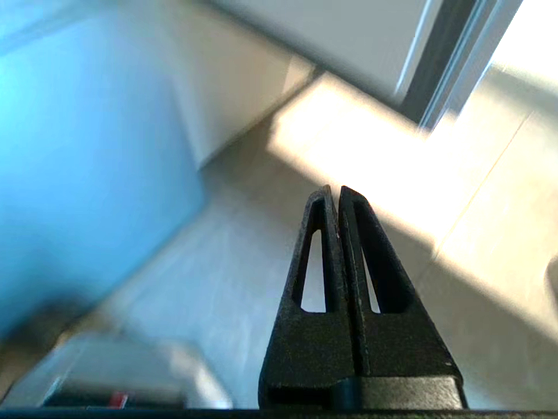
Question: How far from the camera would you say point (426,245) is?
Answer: 125 centimeters

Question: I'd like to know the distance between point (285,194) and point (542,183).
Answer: 98 centimeters

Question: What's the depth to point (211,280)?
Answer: 118 centimeters

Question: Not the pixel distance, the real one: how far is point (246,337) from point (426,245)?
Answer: 66 centimeters

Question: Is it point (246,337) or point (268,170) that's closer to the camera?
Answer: Point (246,337)

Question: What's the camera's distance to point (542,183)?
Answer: 137 centimeters

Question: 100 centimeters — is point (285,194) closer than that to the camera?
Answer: No

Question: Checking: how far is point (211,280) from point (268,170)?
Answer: 47 centimeters

